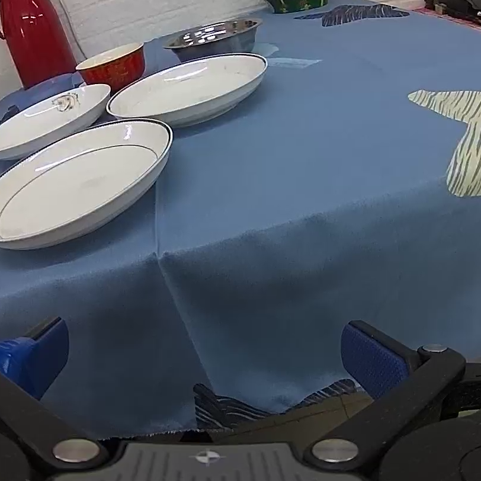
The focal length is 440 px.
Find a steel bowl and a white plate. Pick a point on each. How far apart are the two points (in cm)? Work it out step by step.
Steel bowl: at (231, 37), depth ≈ 55.0 cm
White plate: at (89, 176), depth ≈ 37.5 cm
Offset across the image ≈ 24.0 cm
Depth offset = 55.0 - 37.5 = 17.5 cm
Distance = √(offset across the image² + depth offset²) = √(24.0² + 17.5²) = 29.7 cm
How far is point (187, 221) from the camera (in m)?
0.29
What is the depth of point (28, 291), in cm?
27.0
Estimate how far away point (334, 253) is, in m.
0.26
